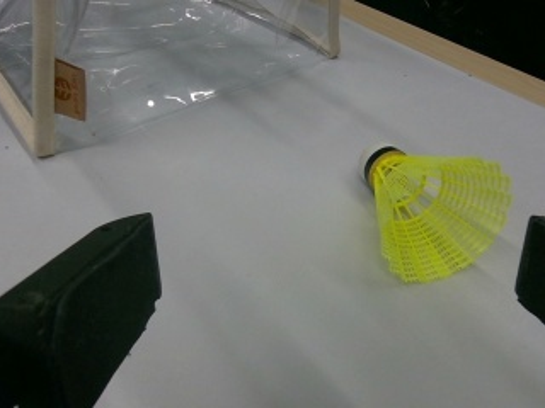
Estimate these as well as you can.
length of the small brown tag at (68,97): 0.03 m.
